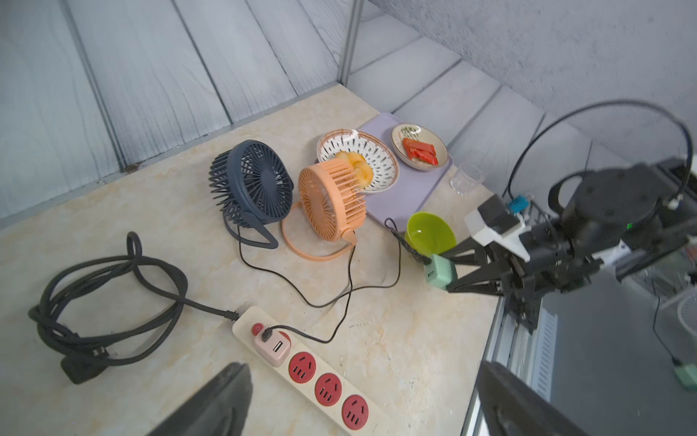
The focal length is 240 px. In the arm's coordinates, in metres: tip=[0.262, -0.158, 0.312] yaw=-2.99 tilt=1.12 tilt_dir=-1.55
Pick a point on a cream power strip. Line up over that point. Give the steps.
Cream power strip: pixel (303, 370)
Going straight down, the gripper lands at: (300, 404)
Error right in the image ≈ -0.003 m
Error up in the image ≈ 0.036 m
Image right, in the arm's axes = (cos(yaw), sin(yaw)) = (cos(-2.99), sin(-2.99)) = (-0.989, -0.151)
Image up, in the arm's axes = (-sin(yaw), cos(yaw)) = (0.151, -0.989)
Move = error right × image right + error up × image up = -0.003 × (-0.989, -0.151) + 0.036 × (0.151, -0.989) = (0.008, -0.035) m
Goal = tip + move = (0.262, -0.158) + (0.008, -0.035) = (0.270, -0.193) m
Distance to move = √(0.008² + (-0.035)²) = 0.036 m
Lined up before moving (within 0.02 m)? 0.036 ≥ 0.02, so no
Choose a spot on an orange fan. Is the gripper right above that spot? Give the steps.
Orange fan: pixel (332, 202)
Going straight down, the gripper lands at: (300, 404)
Error right in the image ≈ 0.009 m
Error up in the image ≈ 0.231 m
Image right, in the arm's axes = (cos(yaw), sin(yaw)) = (cos(-2.99), sin(-2.99)) = (-0.989, -0.151)
Image up, in the arm's axes = (-sin(yaw), cos(yaw)) = (0.151, -0.989)
Move = error right × image right + error up × image up = 0.009 × (-0.989, -0.151) + 0.231 × (0.151, -0.989) = (0.026, -0.230) m
Goal = tip + move = (0.262, -0.158) + (0.026, -0.230) = (0.288, -0.388) m
Distance to move = √(0.026² + (-0.230)²) = 0.231 m
Lined up (within 0.02 m)? 0.231 ≥ 0.02, so no
